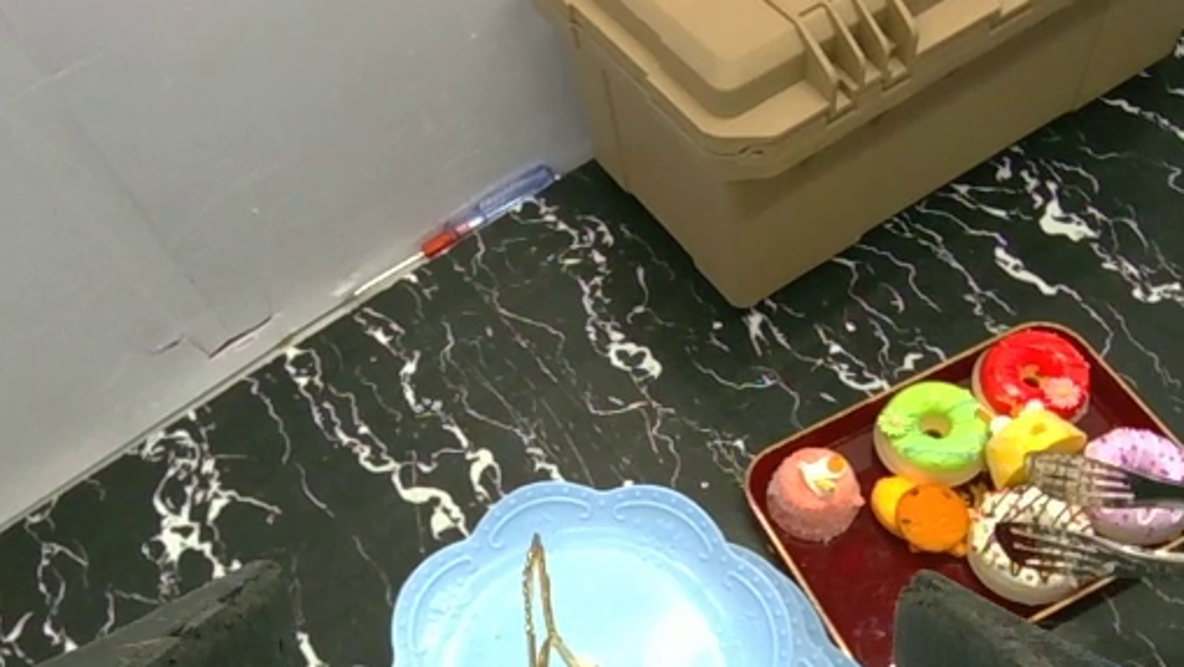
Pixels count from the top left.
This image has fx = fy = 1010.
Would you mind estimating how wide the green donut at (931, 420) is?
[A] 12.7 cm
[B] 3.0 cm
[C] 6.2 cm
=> C
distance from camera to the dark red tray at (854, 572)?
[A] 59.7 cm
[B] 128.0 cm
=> A
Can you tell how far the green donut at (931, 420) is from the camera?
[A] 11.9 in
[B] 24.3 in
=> B
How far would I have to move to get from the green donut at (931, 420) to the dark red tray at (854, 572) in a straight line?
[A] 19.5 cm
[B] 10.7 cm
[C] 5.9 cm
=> B
